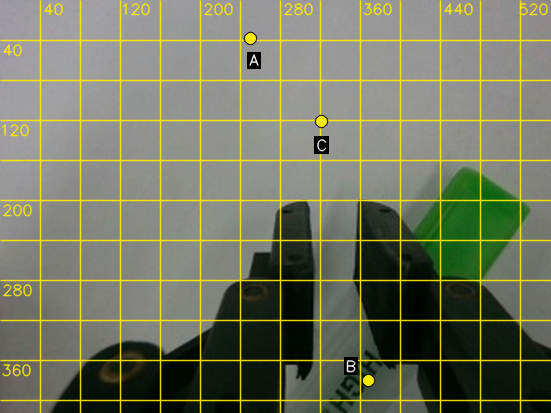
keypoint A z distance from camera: 14 cm
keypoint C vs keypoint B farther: Keypoint C
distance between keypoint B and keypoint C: 9 cm
